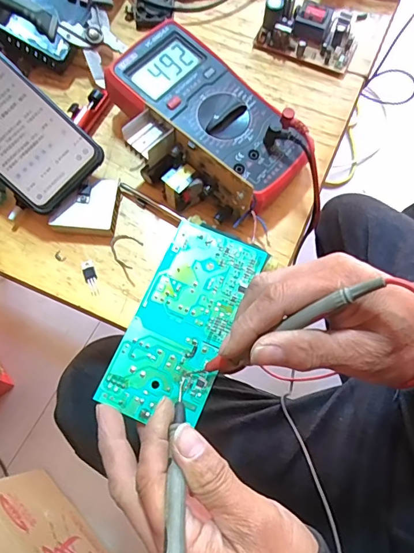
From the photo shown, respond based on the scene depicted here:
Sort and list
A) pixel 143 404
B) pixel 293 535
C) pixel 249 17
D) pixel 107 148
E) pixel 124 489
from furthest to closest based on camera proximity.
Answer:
pixel 249 17 > pixel 107 148 > pixel 143 404 > pixel 124 489 > pixel 293 535

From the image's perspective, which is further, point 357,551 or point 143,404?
point 357,551

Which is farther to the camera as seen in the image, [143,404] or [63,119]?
[63,119]

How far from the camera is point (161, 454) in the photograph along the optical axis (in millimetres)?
245

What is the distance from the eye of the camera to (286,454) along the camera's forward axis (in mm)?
393

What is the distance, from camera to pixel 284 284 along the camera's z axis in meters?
0.26

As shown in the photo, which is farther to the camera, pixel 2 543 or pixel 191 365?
pixel 2 543

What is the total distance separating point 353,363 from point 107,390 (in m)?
0.16

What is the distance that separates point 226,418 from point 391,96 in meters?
0.67

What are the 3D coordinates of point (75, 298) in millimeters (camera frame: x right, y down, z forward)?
(-110, 19, 359)

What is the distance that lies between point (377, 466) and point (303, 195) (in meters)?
0.26

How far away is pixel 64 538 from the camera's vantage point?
2.137 feet

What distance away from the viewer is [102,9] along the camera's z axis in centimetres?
41.2

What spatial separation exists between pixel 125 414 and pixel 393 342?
0.18 metres

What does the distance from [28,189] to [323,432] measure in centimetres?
35.2

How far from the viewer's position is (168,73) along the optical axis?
37.9 cm

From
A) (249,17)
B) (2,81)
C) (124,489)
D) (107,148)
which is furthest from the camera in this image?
(249,17)

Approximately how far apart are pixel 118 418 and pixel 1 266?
17.4 cm

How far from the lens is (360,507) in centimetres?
38.3

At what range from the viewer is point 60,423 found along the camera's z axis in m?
0.42

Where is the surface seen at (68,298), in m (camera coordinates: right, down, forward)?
(-0.116, 0.018, 0.359)

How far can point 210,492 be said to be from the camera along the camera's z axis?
0.23 metres

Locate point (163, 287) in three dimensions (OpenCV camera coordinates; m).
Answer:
(-0.032, 0.008, 0.318)
